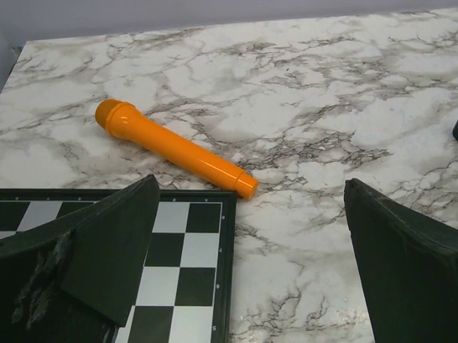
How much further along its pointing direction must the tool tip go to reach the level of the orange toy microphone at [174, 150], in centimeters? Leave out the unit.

16.9

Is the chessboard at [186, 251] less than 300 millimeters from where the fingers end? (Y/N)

Y

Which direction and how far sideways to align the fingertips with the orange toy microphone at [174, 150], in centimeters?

left by 10.2

